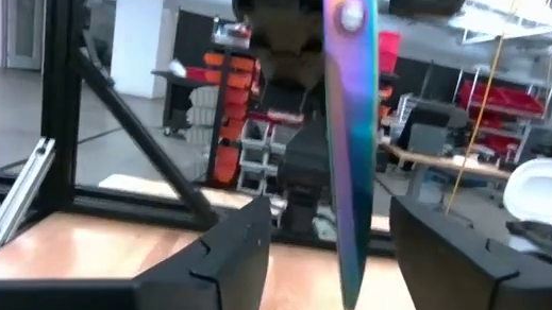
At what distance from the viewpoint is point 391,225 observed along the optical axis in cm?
10.3

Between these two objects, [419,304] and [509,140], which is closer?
[419,304]

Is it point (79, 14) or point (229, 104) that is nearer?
point (79, 14)

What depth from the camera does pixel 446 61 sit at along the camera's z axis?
4454 mm

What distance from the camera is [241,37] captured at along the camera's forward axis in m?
2.38

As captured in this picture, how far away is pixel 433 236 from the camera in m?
0.08

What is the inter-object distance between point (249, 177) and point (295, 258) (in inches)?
74.84

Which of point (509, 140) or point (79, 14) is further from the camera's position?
point (509, 140)

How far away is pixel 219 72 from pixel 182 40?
1.56 meters

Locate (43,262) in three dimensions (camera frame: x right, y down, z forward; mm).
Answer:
(-264, 123, 403)

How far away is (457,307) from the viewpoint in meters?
0.07

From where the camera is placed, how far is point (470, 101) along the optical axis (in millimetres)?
4278

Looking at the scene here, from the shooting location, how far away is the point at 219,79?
243.4 cm

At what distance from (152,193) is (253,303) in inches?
21.67

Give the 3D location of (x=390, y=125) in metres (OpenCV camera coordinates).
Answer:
(0.813, -0.206, 2.363)

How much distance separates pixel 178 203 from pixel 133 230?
0.08 metres

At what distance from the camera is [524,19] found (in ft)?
13.58

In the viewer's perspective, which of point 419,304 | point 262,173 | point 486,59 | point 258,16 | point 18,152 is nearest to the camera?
point 419,304

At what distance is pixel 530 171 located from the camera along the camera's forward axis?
5.764 feet

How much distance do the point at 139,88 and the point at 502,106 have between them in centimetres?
470.4

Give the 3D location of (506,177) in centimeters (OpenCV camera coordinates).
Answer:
(138.3, 13.8, 195.3)

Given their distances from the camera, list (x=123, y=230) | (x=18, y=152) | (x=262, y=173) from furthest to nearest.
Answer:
(x=18, y=152)
(x=262, y=173)
(x=123, y=230)

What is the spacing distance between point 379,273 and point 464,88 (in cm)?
477.0
